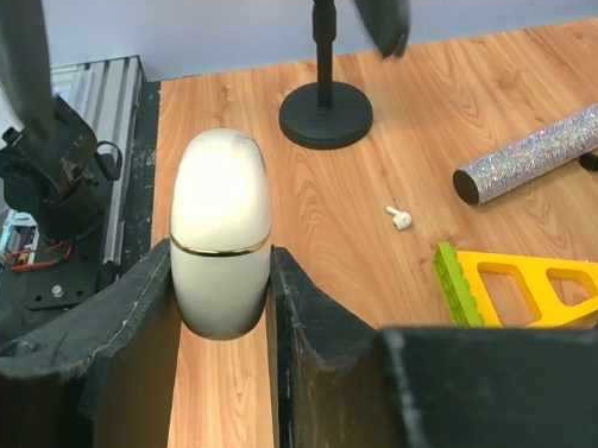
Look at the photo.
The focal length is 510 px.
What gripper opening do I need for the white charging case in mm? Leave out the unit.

20

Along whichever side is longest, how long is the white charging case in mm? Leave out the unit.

47

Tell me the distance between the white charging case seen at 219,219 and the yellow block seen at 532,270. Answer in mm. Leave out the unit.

417

